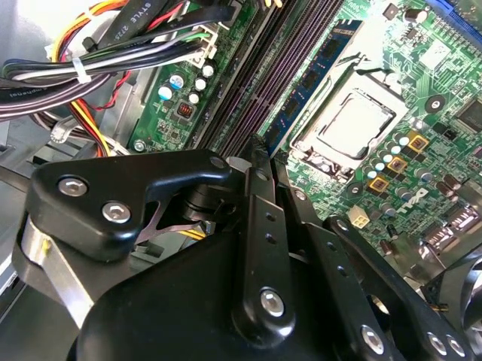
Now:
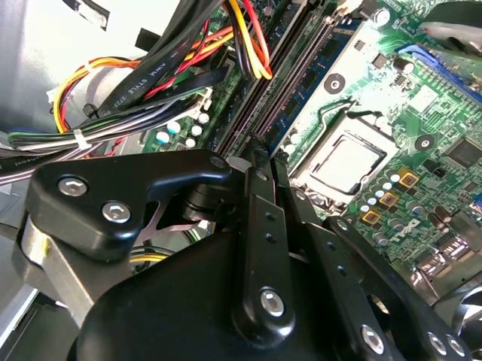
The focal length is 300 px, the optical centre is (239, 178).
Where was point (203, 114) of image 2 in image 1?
[207, 66]
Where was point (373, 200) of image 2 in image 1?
[381, 165]
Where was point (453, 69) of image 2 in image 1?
[469, 15]
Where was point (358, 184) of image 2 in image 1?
[366, 148]
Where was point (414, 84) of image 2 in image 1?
[426, 38]
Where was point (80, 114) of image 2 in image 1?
hidden
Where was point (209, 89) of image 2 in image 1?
[214, 34]
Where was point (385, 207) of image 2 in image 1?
[393, 175]
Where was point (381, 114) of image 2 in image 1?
[391, 71]
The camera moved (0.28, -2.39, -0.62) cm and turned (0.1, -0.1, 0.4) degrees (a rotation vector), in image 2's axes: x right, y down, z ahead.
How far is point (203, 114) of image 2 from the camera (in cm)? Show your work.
Match in image 1: (207, 66)
Lens distortion: small
Without the rotation = (207, 66) rotated by (-0.1, 0.1, -0.4) degrees = (207, 67)
Shift in y = 67 - 114 = -47 px
Pixels from centre = 67 - 178 = -111 px
Depth = (focal length * move down - pixels from centre * move ahead) / shift = (300 * (-2.39) - (-111) * (-0.62)) / (-47) = (-717 - 68.82) / (-47) = -785.82 / (-47) = 16.7 cm
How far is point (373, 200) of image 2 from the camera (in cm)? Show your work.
Match in image 1: (381, 165)
Lens distortion: small
Without the rotation = (381, 165) rotated by (-0.1, 0.1, -0.4) degrees = (382, 165)
Shift in y = 165 - 200 = -35 px
Pixels from centre = 165 - 178 = -13 px
Depth = (focal length * move down - pixels from centre * move ahead) / shift = (300 * (-2.39) - (-13) * (-0.62)) / (-35) = (-717 - 8.06) / (-35) = -725.06 / (-35) = 20.7 cm
